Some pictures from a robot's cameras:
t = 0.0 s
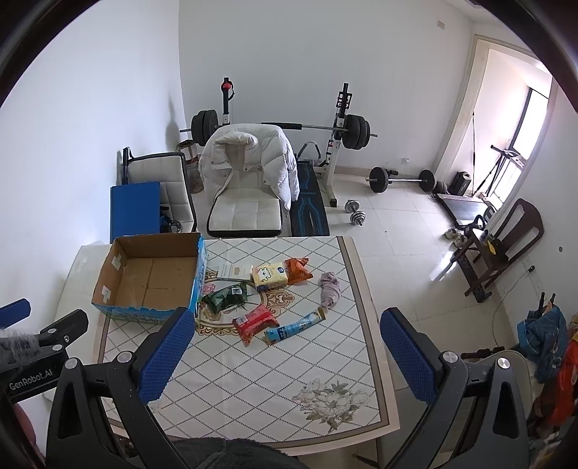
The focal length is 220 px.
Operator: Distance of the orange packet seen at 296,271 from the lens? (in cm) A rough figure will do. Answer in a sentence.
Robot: The distance between the lens and the orange packet seen at 296,271 is 63 cm.
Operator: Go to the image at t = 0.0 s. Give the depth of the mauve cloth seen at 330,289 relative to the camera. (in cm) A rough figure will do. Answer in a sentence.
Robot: The mauve cloth seen at 330,289 is at a depth of 60 cm.
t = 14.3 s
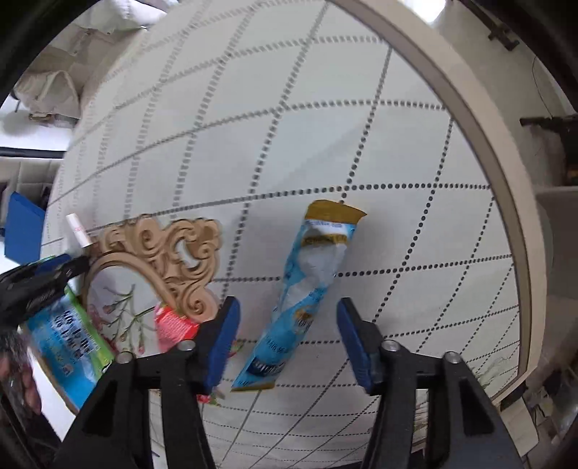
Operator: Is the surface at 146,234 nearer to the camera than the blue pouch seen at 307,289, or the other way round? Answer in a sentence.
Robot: Between the blue pouch seen at 307,289 and the surface at 146,234, the one closer to the camera is the blue pouch seen at 307,289.
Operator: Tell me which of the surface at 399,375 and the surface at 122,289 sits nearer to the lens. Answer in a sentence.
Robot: Of the surface at 399,375 and the surface at 122,289, the lower depth value goes to the surface at 399,375.
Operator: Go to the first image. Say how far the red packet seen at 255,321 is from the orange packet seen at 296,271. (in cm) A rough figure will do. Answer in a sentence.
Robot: A string stretched from the red packet seen at 255,321 to the orange packet seen at 296,271 would measure 19 cm.
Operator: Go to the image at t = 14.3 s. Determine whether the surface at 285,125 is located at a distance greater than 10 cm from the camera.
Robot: Yes.
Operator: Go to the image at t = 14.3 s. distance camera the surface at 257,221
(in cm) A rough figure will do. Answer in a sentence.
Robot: The picture puts the surface at 257,221 at a depth of 15 cm.
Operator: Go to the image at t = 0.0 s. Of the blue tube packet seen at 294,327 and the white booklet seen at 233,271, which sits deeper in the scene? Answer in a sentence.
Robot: Between the blue tube packet seen at 294,327 and the white booklet seen at 233,271, the greater distance from the camera belongs to the white booklet.
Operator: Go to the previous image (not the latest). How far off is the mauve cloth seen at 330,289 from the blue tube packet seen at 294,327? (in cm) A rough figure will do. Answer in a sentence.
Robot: Going straight from the blue tube packet seen at 294,327 to the mauve cloth seen at 330,289 covers 15 cm.
